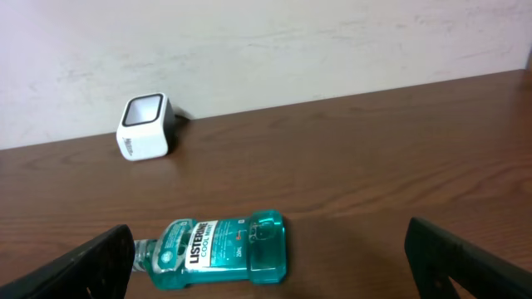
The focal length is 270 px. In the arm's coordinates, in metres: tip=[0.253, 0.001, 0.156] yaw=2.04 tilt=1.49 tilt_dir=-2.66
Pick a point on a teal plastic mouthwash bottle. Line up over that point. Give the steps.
Teal plastic mouthwash bottle: pixel (228, 249)
Where the gripper would land: below the picture
Error right in the picture ≈ -0.056 m
Error up in the picture ≈ 0.107 m
Picture right, in the arm's axes = (cos(yaw), sin(yaw)) = (cos(2.04), sin(2.04)) = (-0.452, 0.892)
Picture up, in the arm's axes = (-sin(yaw), cos(yaw)) = (-0.892, -0.452)
Move = error right × picture right + error up × picture up = -0.056 × (-0.452, 0.892) + 0.107 × (-0.892, -0.452) = (-0.070, -0.098) m
Target = tip + move = (0.253, 0.001) + (-0.070, -0.098) = (0.183, -0.097) m
Distance to move = √((-0.070)² + (-0.098)²) = 0.120 m
Already lined up (within 0.02 m)? 0.120 ≥ 0.02, so no
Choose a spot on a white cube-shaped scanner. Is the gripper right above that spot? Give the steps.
White cube-shaped scanner: pixel (146, 127)
Where the gripper would land: below the picture
Error right in the picture ≈ -0.224 m
Error up in the picture ≈ 0.360 m
Picture right, in the arm's axes = (cos(yaw), sin(yaw)) = (cos(2.04), sin(2.04)) = (-0.452, 0.892)
Picture up, in the arm's axes = (-sin(yaw), cos(yaw)) = (-0.892, -0.452)
Move = error right × picture right + error up × picture up = -0.224 × (-0.452, 0.892) + 0.360 × (-0.892, -0.452) = (-0.220, -0.363) m
Target = tip + move = (0.253, 0.001) + (-0.220, -0.363) = (0.033, -0.362) m
Distance to move = √((-0.220)² + (-0.363)²) = 0.424 m
Lined up (within 0.02 m)? 0.424 ≥ 0.02, so no
